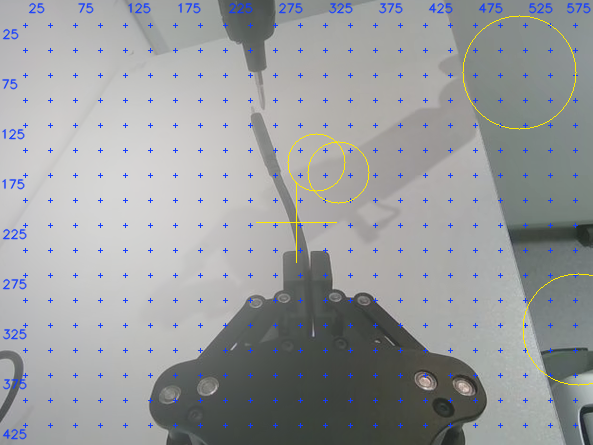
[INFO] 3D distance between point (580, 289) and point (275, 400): 133.0 cm
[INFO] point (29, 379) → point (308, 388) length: 33.0 cm
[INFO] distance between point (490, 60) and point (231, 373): 97.9 cm
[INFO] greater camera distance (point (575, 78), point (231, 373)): point (575, 78)
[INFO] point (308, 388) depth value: 10.1 cm
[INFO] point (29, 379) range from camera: 31.6 cm
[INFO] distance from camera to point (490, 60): 85.7 cm
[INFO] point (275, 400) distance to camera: 9.8 cm
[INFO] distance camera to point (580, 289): 110.8 cm
